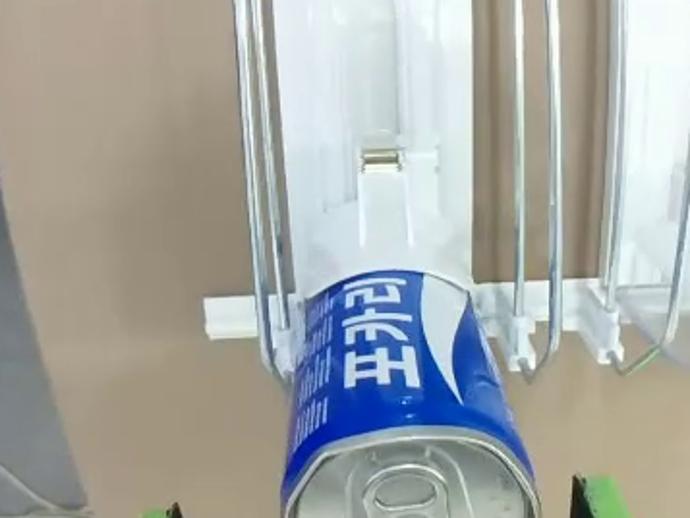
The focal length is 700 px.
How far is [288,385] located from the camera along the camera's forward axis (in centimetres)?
27.0

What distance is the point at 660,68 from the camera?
22.5 cm

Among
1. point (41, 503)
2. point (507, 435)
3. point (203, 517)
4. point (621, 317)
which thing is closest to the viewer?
point (507, 435)

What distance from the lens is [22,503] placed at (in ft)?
4.725

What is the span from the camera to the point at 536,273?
258mm

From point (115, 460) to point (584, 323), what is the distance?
20.9 centimetres

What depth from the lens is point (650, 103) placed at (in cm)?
22.9

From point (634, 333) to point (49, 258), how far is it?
9.36 inches

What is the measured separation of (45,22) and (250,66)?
0.078 metres

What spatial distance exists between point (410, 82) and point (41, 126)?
135 millimetres

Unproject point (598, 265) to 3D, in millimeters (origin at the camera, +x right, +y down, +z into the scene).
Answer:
(96, 2, 255)

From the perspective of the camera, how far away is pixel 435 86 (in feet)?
0.753

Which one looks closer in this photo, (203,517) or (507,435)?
(507,435)

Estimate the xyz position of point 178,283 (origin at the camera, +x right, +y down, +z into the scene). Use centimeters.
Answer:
(-6.3, 0.9, 26.3)

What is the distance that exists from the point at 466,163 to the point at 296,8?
0.078 metres

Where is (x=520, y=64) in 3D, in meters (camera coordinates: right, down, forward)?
(0.060, -0.067, 0.229)

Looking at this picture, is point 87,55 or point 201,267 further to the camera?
point 201,267

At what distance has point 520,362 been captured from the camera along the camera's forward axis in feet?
0.779

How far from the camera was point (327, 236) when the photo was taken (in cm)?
24.3

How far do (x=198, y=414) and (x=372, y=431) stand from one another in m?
0.176

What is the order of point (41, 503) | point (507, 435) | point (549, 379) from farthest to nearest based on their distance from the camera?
point (41, 503), point (549, 379), point (507, 435)

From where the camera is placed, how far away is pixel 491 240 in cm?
25.3
